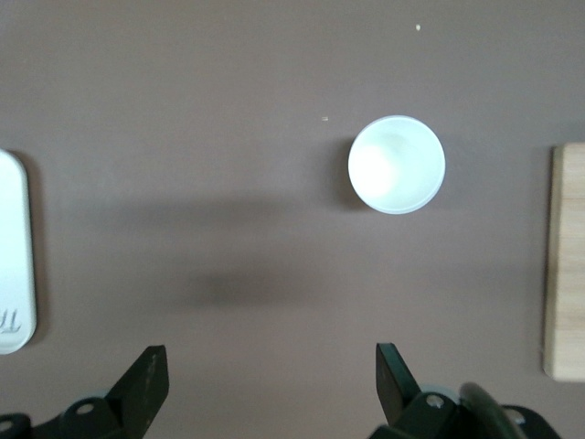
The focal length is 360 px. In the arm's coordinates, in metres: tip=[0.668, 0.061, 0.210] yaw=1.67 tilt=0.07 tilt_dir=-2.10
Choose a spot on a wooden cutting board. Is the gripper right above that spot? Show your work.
Wooden cutting board: pixel (565, 288)
Going straight down, the gripper lands at: (294, 263)
Error right in the image ≈ 0.271 m
Error up in the image ≈ -0.026 m
Image right, in the arm's axes = (cos(yaw), sin(yaw)) = (cos(1.67), sin(1.67)) = (-0.099, 0.995)
Image up, in the arm's axes = (-sin(yaw), cos(yaw)) = (-0.995, -0.099)
Move = error right × image right + error up × image up = 0.271 × (-0.099, 0.995) + (-0.026) × (-0.995, -0.099) = (-0.001, 0.272) m
Target = tip + move = (0.668, 0.061) + (-0.001, 0.272) = (0.667, 0.333) m
Length of the move = √((-0.001)² + 0.272²) = 0.272 m
Lined up (within 0.02 m)? 0.272 ≥ 0.02, so no
